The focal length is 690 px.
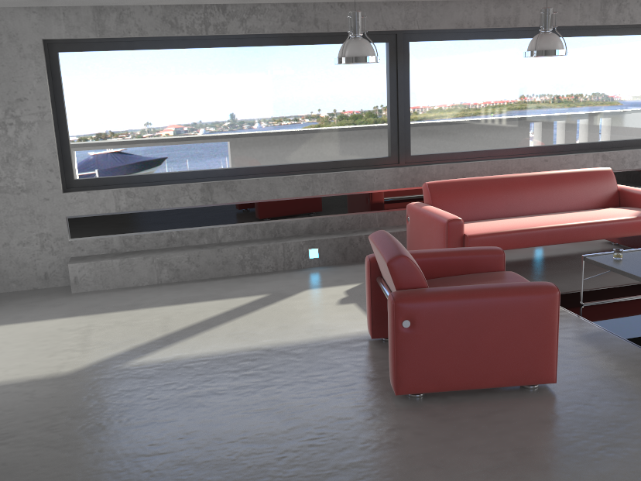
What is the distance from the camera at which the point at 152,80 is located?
7.11m

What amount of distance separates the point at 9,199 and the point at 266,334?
3214 millimetres

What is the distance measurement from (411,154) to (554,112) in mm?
1898

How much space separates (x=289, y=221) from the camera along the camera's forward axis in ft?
25.0

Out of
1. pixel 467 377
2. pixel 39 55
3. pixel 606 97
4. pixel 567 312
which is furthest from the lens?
pixel 606 97

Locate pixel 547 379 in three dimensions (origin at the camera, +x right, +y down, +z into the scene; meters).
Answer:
(1.41, 0.86, 4.24)

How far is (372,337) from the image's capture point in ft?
16.9

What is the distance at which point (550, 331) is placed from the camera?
4164 millimetres

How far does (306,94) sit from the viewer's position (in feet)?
24.7

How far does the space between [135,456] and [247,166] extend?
430cm

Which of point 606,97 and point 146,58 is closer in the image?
point 146,58

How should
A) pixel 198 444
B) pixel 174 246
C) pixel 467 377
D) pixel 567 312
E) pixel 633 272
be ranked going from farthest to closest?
pixel 174 246 > pixel 567 312 > pixel 633 272 > pixel 467 377 > pixel 198 444

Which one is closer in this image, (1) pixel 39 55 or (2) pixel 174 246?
(1) pixel 39 55

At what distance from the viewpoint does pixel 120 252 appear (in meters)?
7.20

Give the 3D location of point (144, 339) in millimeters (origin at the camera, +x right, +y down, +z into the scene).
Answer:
(-1406, 792, 5474)

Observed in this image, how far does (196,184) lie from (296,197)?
1103 mm

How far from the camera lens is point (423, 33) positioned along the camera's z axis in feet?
25.2

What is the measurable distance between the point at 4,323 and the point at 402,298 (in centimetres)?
383

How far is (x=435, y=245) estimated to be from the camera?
21.6 ft

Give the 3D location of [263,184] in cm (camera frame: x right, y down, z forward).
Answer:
(-62, -60, 746)

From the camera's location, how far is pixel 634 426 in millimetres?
3775

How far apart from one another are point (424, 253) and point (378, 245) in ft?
2.06

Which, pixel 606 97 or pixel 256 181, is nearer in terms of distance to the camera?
pixel 256 181
